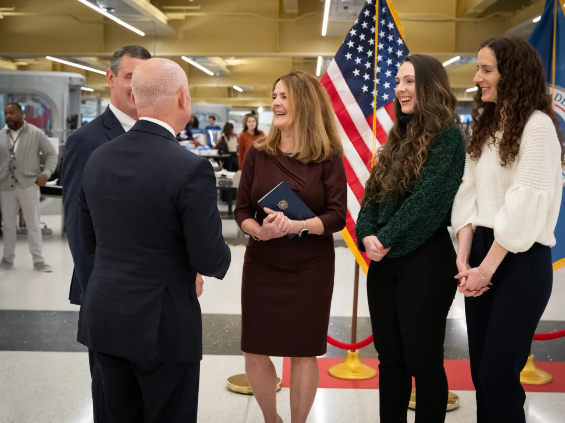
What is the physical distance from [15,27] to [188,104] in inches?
535

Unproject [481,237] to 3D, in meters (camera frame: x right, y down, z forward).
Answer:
(0.71, 0.09, 2.19)

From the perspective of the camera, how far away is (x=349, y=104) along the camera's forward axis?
359 cm

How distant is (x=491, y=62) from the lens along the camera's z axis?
216 centimetres

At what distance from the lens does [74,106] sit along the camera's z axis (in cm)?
1175

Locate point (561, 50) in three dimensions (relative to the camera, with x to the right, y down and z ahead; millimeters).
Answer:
(1600, -924, 3515)

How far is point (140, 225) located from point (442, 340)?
128 cm

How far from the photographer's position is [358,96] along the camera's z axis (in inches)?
141

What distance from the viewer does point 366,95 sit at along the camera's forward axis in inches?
141

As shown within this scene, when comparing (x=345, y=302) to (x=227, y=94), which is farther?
(x=227, y=94)

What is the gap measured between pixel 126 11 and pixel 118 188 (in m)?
10.7

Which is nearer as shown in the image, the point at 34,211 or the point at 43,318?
the point at 43,318

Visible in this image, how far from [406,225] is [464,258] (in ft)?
0.78

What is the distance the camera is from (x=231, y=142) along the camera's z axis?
13014 mm

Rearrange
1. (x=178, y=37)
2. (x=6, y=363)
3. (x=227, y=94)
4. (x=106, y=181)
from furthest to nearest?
(x=227, y=94)
(x=178, y=37)
(x=6, y=363)
(x=106, y=181)

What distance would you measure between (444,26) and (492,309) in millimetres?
12050

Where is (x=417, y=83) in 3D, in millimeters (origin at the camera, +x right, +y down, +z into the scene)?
(520, -494, 2368)

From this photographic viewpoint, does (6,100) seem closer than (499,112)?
No

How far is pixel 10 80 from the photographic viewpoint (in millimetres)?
11444

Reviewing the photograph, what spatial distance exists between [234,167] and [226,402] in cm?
960

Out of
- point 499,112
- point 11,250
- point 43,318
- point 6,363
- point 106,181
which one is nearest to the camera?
point 106,181

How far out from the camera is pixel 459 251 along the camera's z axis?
225 cm

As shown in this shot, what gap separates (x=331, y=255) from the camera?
2.76 m
